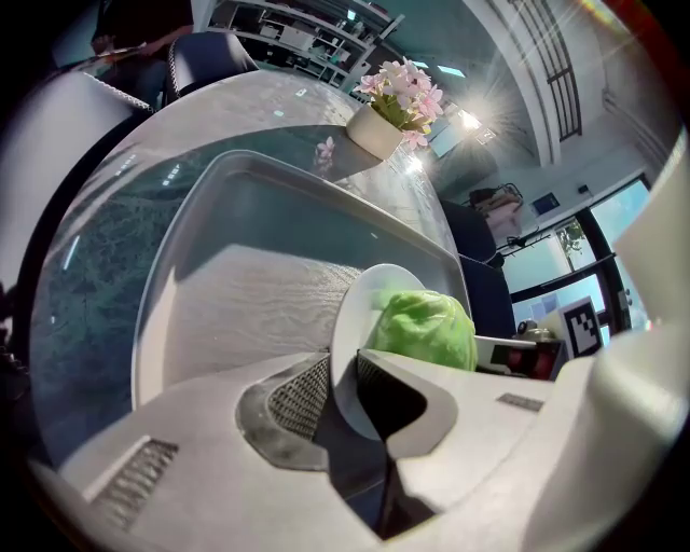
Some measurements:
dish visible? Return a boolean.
true

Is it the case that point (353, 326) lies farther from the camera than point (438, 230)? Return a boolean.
false

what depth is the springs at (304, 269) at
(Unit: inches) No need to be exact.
I can't see the springs here.

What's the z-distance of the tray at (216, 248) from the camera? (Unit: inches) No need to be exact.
The camera is 4 in from the tray at (216, 248).

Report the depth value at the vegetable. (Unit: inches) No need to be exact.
The camera is 4 in from the vegetable.

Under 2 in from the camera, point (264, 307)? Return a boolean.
false

